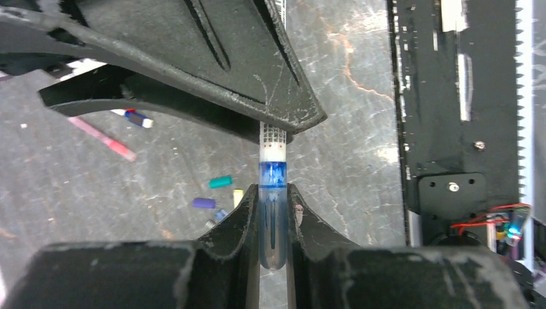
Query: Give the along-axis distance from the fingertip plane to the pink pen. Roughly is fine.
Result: 185 mm
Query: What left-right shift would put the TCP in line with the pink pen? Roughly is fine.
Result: left: 231 mm
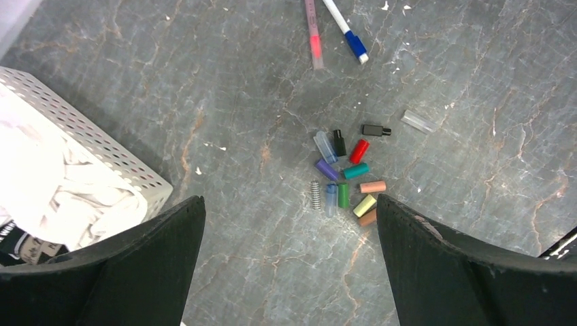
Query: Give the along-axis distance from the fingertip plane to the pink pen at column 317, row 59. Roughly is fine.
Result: 246 mm
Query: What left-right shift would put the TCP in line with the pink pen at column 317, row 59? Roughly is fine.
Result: right: 33 mm
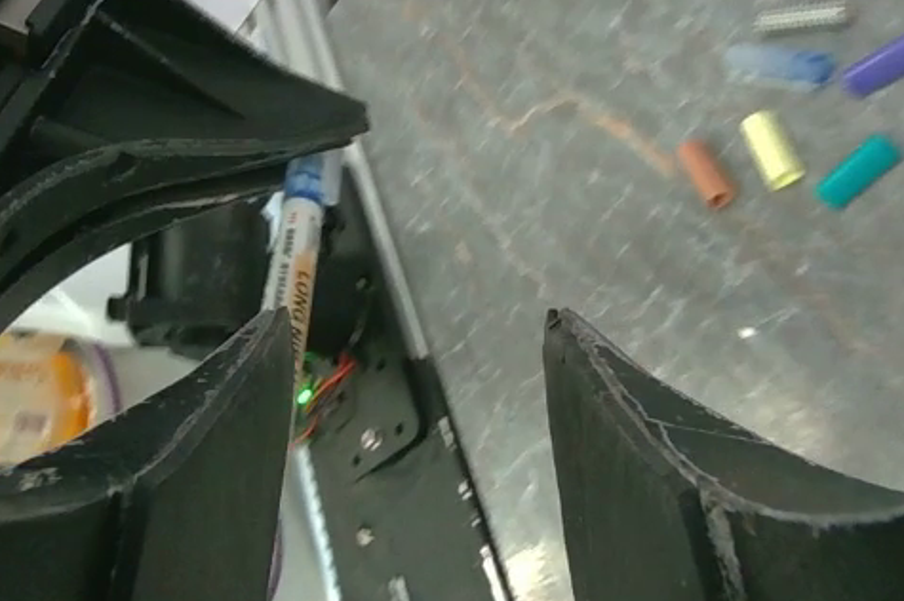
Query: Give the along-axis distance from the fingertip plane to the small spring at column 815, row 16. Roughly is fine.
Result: 194 mm
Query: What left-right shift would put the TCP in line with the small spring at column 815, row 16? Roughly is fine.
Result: right: 157 mm
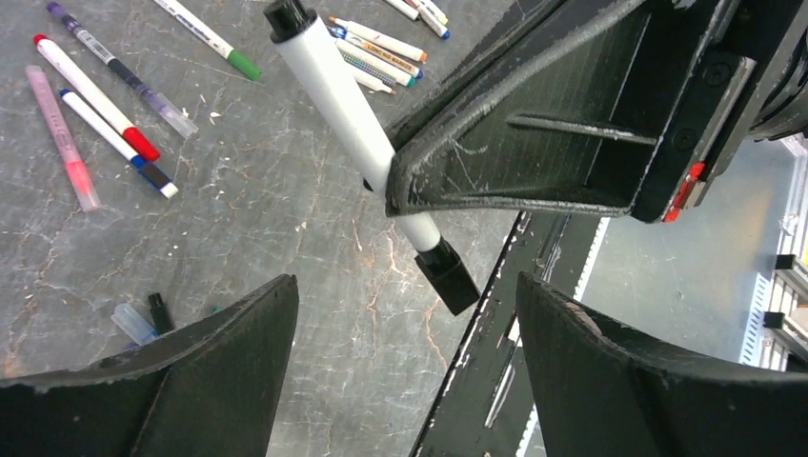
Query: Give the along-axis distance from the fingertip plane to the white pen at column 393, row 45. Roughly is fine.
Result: 361 mm
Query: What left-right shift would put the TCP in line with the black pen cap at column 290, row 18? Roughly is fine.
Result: left: 19 mm
